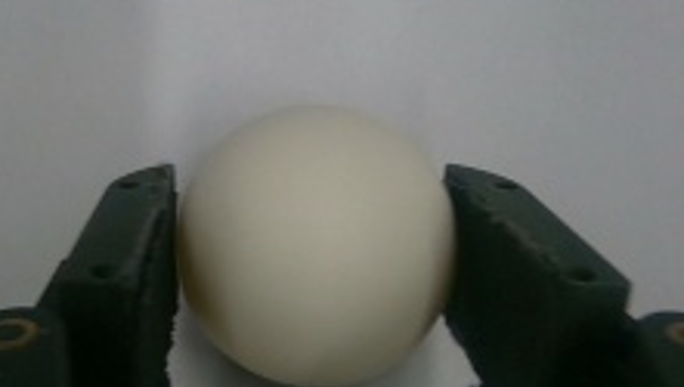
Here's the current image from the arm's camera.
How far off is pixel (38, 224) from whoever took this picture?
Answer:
about 12.0 cm
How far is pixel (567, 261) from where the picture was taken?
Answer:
about 7.5 cm
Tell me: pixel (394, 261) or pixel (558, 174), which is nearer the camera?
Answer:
pixel (394, 261)
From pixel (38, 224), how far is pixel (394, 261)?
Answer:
about 7.3 cm
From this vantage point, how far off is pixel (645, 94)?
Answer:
about 13.2 cm
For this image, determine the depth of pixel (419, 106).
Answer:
about 12.8 cm
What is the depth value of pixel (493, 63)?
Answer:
about 12.9 cm
